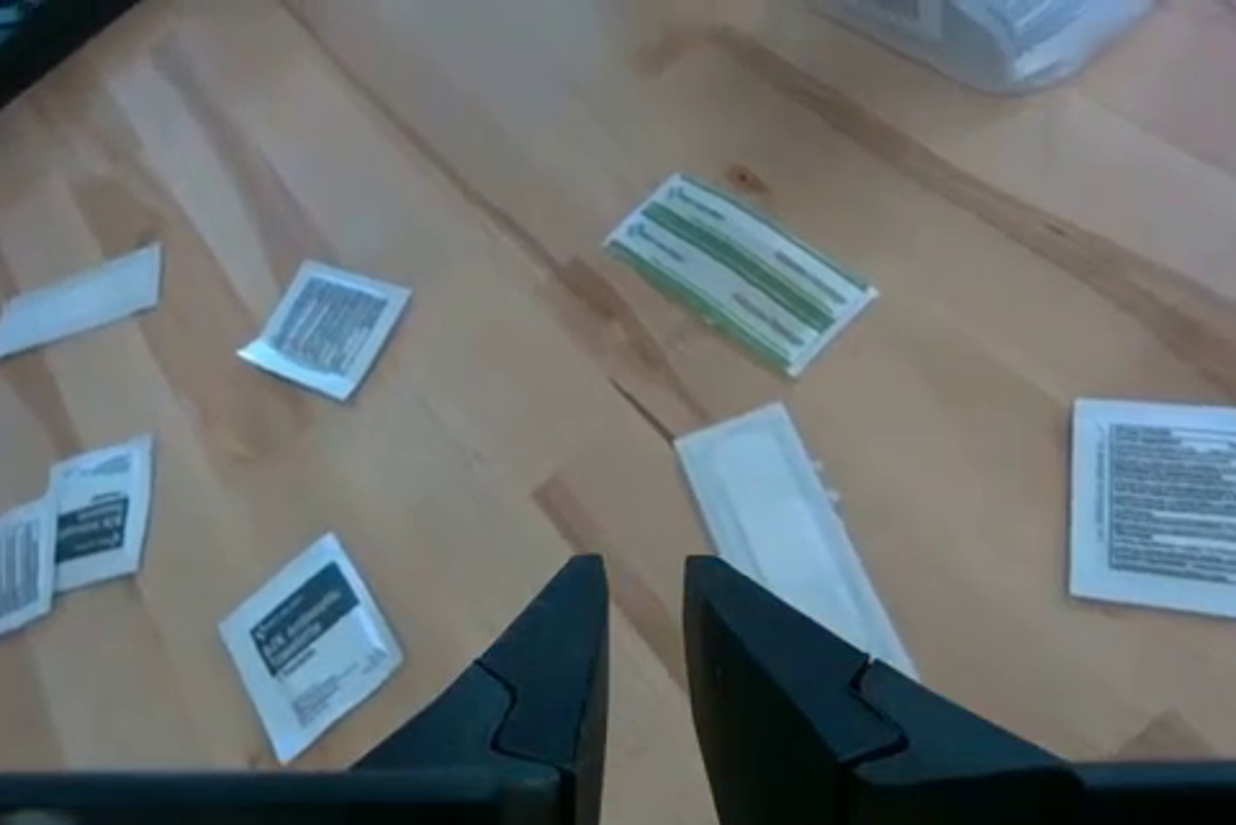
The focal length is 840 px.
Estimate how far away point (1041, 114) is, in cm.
26.9
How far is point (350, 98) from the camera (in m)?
0.38
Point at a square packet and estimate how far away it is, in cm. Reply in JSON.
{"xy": [1191, 505], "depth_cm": 20.7}
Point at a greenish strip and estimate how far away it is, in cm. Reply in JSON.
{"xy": [741, 266], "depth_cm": 27.4}
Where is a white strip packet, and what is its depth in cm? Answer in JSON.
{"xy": [787, 535], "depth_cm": 23.6}
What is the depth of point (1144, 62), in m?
0.27
